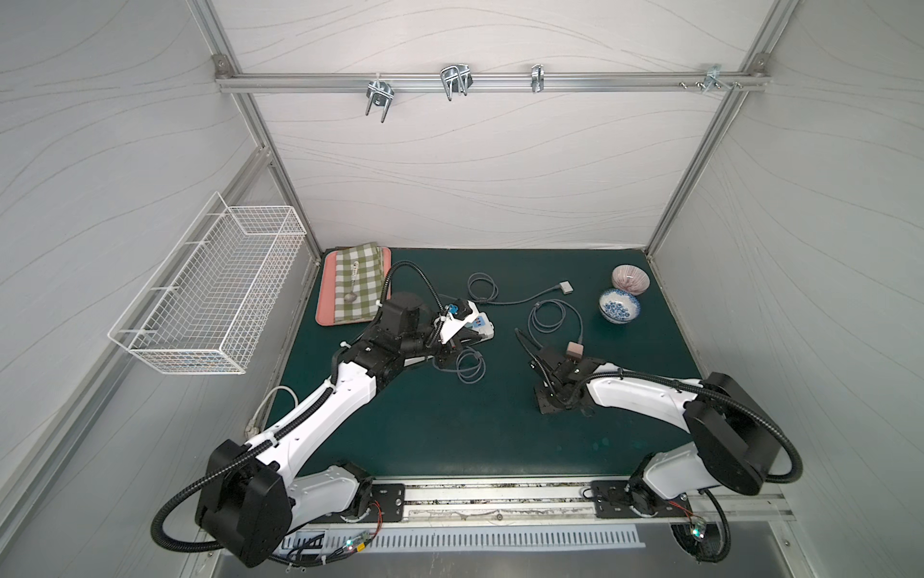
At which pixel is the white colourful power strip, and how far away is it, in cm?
(482, 324), 101.5 cm
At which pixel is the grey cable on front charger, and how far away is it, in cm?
(470, 363), 95.6 cm
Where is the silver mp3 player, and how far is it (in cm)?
(567, 288), 111.8 cm
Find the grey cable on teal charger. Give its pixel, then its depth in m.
(482, 287), 1.117 m
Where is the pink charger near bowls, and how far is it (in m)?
(575, 350), 0.978 m
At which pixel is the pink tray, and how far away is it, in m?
(325, 309), 1.064 m
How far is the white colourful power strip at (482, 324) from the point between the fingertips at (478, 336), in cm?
26.0
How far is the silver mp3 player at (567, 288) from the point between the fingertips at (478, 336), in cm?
47.4
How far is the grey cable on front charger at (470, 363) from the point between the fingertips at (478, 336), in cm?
22.5
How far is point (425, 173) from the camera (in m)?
1.053
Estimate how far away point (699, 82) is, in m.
0.803
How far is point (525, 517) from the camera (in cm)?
74.3
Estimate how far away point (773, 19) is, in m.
0.743
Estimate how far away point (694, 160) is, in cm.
99.5
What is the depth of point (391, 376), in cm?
58.8
